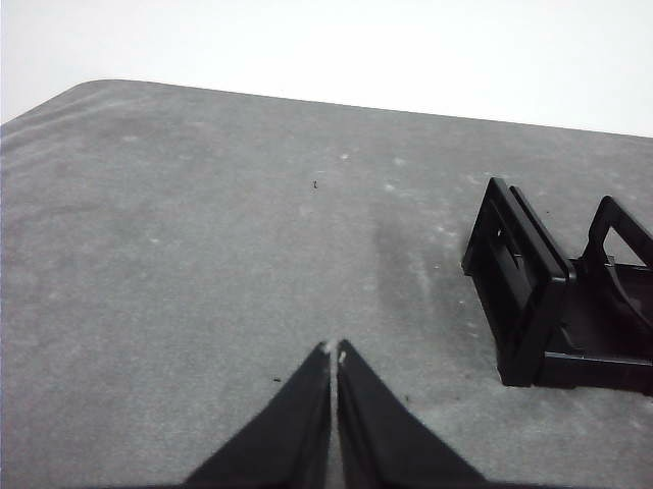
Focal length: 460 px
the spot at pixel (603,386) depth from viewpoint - 27 cm
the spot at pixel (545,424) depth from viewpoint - 25 cm
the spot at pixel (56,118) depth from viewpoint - 55 cm
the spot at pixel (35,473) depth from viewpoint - 20 cm
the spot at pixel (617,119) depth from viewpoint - 69 cm
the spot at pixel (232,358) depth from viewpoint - 27 cm
